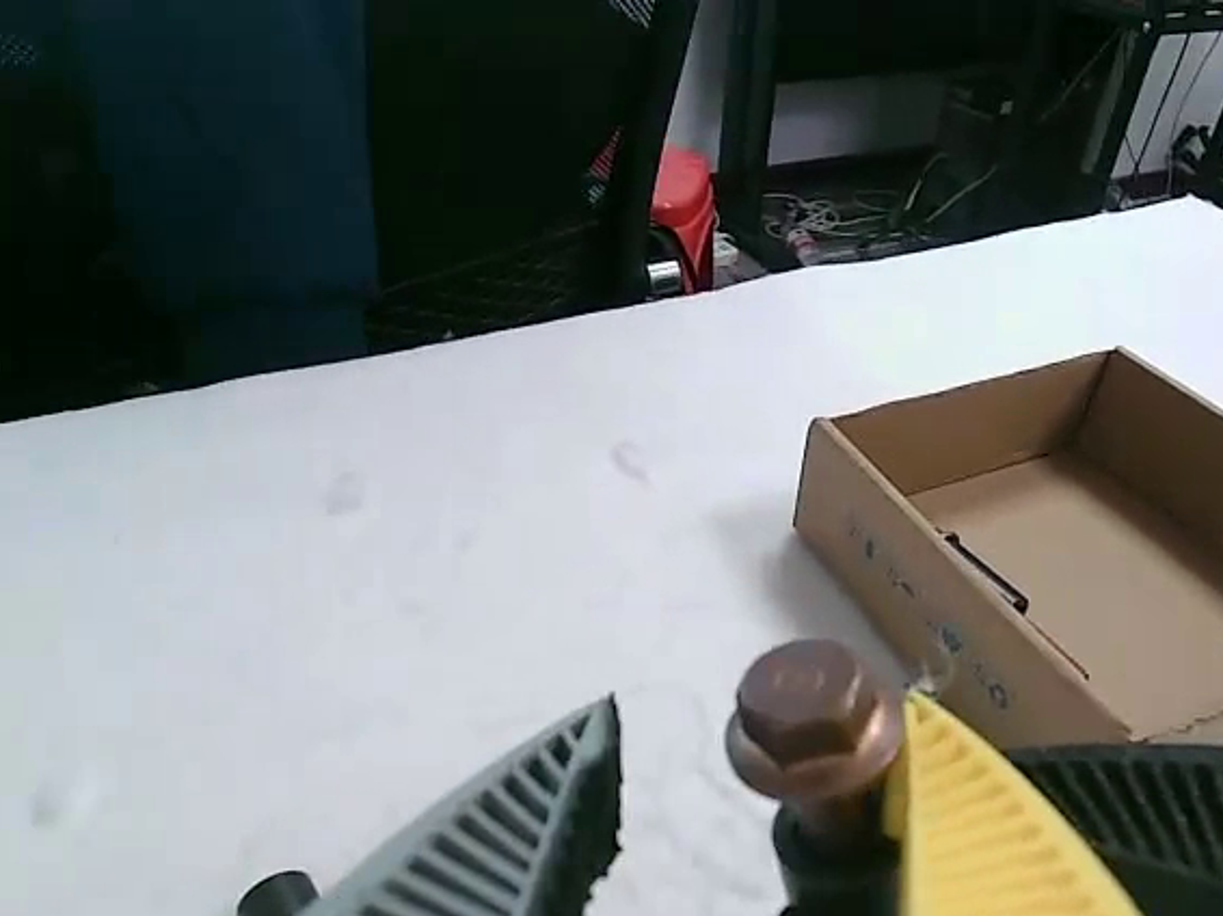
Horizontal direction for moving the copper bolt to the cardboard box near (1191, 571)? (left/right) right
So the gripper opens to 0.7cm. Is the copper bolt too wide for it? Yes
The copper bolt is fixed. To meet it, should the cardboard box near (1191, 571) go farther from the camera or closer to the camera? Reply with one of those two words. closer
